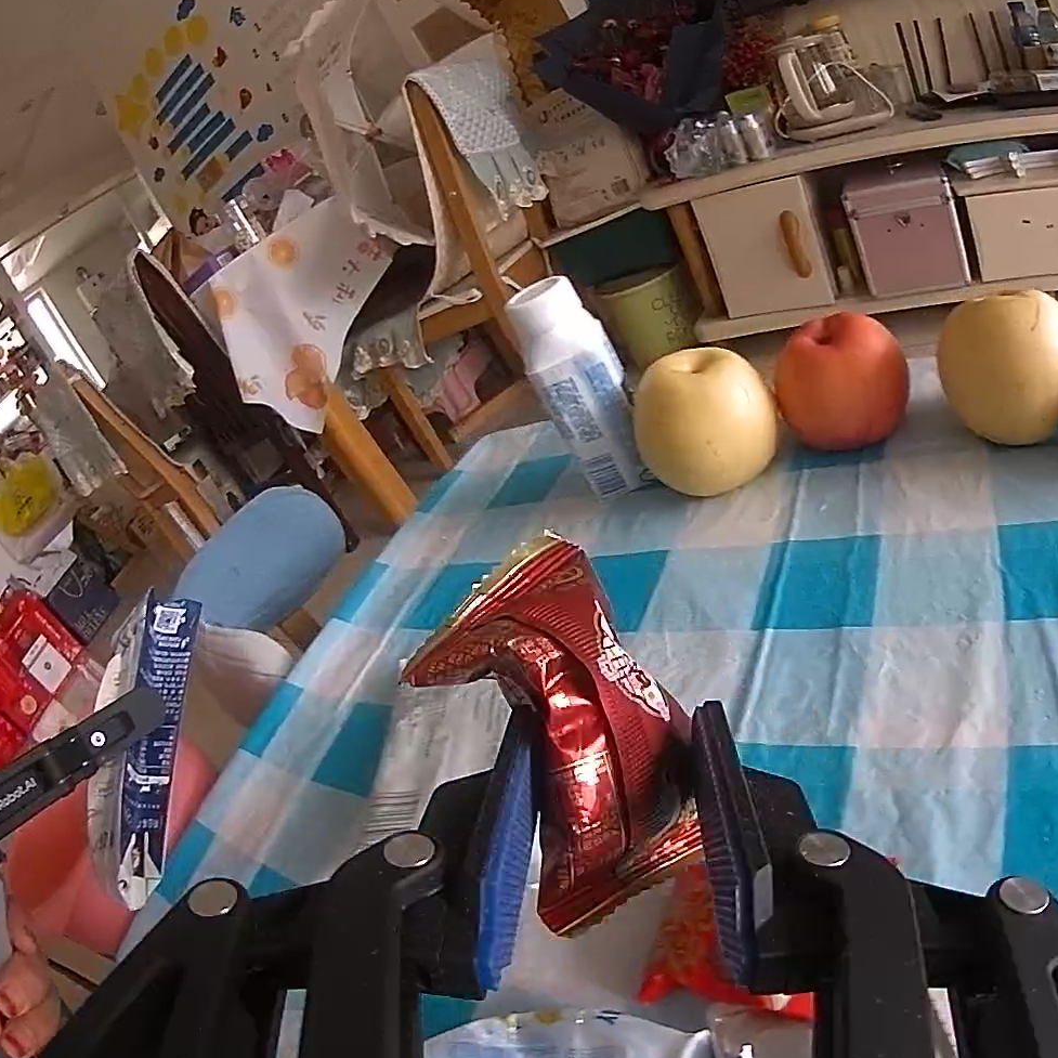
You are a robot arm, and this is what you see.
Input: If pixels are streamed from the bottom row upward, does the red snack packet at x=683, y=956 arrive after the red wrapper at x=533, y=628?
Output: no
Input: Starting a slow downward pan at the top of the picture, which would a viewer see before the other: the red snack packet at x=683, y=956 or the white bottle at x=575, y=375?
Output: the white bottle
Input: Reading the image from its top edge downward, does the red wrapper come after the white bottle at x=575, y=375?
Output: yes
